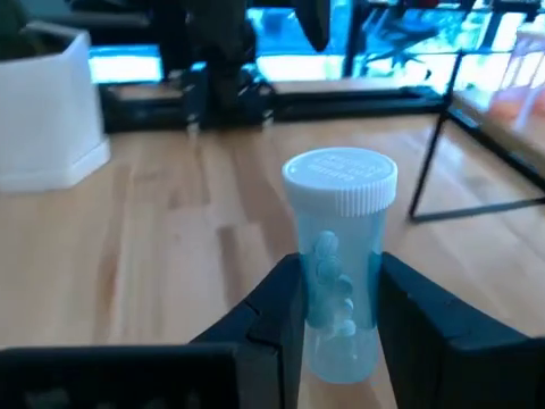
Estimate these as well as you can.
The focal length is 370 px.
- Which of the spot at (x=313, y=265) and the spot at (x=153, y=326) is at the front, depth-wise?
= spot at (x=313, y=265)
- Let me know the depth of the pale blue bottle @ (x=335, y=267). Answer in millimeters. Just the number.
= 90
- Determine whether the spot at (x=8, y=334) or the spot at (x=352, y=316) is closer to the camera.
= spot at (x=352, y=316)
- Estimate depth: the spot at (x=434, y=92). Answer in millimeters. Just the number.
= 651
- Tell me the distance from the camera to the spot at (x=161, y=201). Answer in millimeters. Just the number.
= 413
